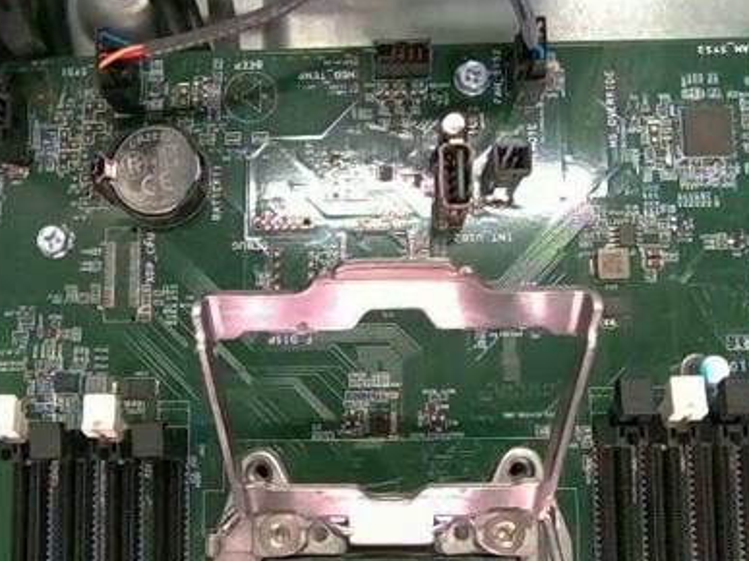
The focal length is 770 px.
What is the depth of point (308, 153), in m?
0.173
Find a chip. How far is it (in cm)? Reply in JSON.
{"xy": [709, 128], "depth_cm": 16.9}
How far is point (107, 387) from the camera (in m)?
0.169
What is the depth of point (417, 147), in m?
0.172
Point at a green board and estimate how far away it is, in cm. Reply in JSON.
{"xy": [316, 147], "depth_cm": 17.3}
